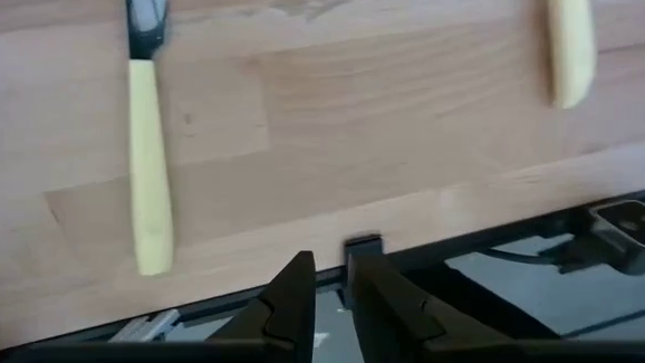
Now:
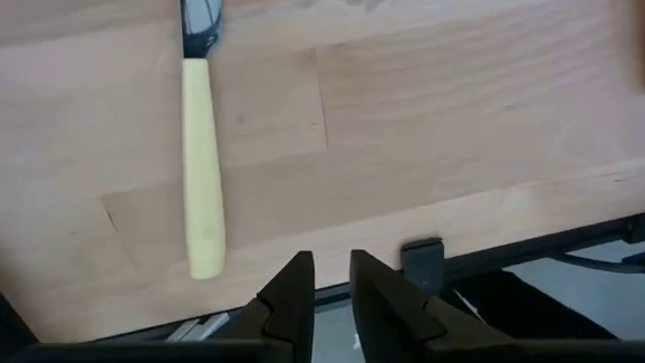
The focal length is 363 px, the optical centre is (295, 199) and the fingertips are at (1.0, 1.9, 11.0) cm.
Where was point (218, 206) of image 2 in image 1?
[165, 204]
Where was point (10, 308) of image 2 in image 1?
out of view
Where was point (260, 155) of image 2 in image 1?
[206, 155]
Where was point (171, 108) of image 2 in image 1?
[117, 108]
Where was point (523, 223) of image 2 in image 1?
[455, 221]
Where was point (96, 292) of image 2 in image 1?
[40, 290]
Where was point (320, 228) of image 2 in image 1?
[266, 225]
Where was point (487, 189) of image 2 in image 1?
[421, 189]
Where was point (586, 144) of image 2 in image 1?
[506, 150]
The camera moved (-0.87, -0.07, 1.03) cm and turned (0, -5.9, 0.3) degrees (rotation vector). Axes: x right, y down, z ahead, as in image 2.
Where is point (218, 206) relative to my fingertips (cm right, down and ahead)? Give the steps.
Same point in image 1: (165, 204)
Lens distortion: small, but the point shifts too little to triangulate reliably
Estimated depth ≈ 18.8 cm
Right of the camera = (x − centre x) × depth / focal length = (218 − 295) × 18.8 / 363 = -4.0 cm
Down from the camera = (y − centre y) × depth / focal length = (206 − 199) × 18.8 / 363 = 0.4 cm
From the fingertips = (right, down, depth) − fingertips = (-4.0, 0.4, 18.8) − (1.0, 1.9, 11.0) = (-5.0, -1.5, 7.8) cm
Between the fingers? no
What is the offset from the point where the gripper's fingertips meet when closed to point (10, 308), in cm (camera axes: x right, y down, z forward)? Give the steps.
Same point in image 1: out of view, so can't triangulate
Estimated depth ≈ 19.9 cm
Right of the camera ≈ -15.8 cm
Down from the camera ≈ 6.1 cm
From the fingertips = (right, down, depth) − fingertips = (-15.8, 6.1, 19.9) − (1.0, 1.9, 11.0) = (-16.8, 4.2, 8.9) cm
Between the fingers? no
